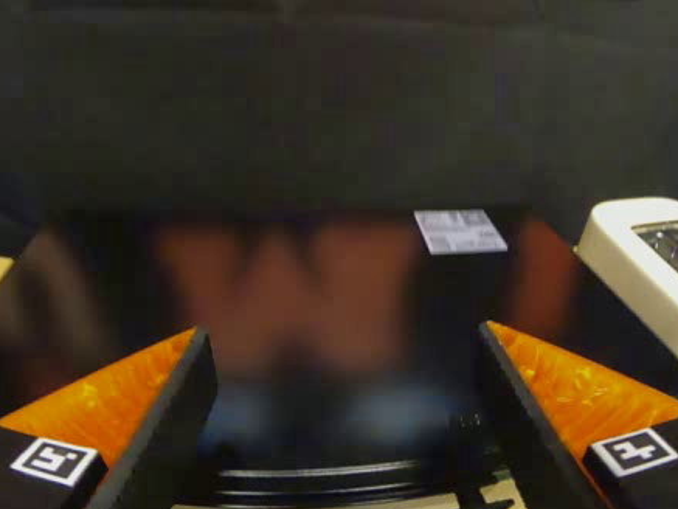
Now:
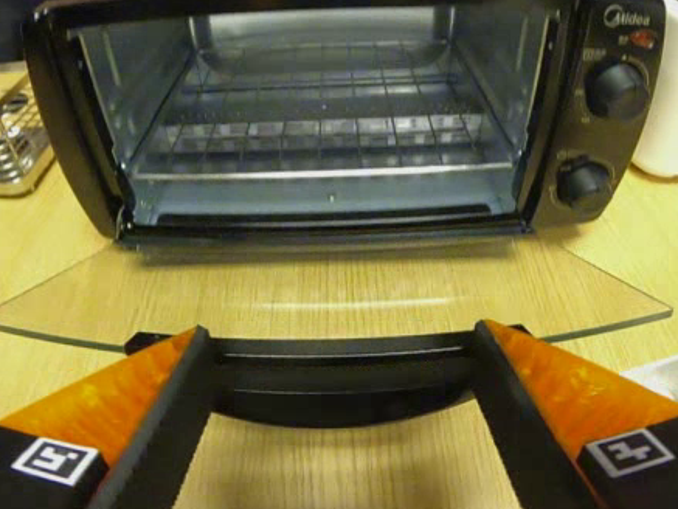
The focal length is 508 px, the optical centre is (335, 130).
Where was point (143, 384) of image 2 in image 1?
on the gripper
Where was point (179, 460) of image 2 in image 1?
on the gripper
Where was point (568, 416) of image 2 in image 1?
on the gripper
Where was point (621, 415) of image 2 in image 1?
on the gripper
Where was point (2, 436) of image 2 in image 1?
on the gripper
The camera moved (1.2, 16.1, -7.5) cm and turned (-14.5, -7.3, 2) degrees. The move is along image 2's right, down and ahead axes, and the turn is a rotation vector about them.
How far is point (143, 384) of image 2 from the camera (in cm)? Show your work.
Match in image 1: it moves with the camera, so can't triangulate
Depth ≈ 10.6 cm
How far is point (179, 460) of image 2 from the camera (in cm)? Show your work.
Match in image 1: it moves with the camera, so can't triangulate
Depth ≈ 9.3 cm
